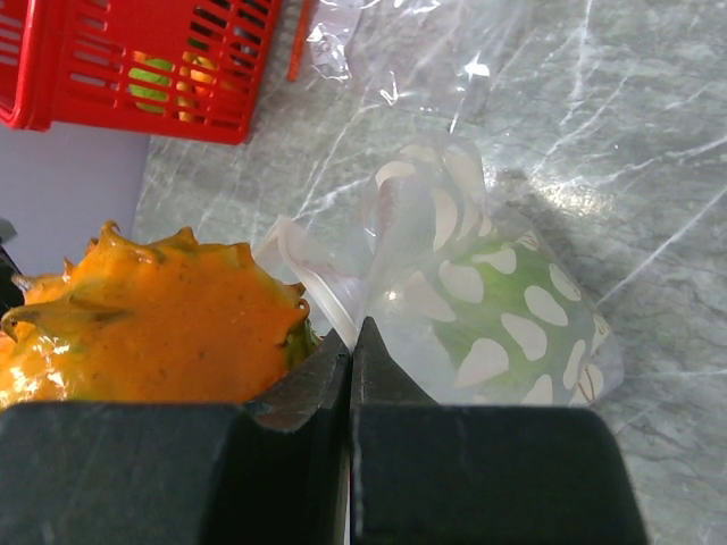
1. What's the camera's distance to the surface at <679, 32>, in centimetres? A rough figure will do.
Around 30 centimetres
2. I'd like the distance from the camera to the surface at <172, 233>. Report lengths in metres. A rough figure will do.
Around 0.66 metres
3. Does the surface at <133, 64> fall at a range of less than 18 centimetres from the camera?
No
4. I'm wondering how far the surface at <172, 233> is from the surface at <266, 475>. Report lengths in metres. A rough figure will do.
Around 0.68 metres
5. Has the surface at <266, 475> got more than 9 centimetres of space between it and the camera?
No
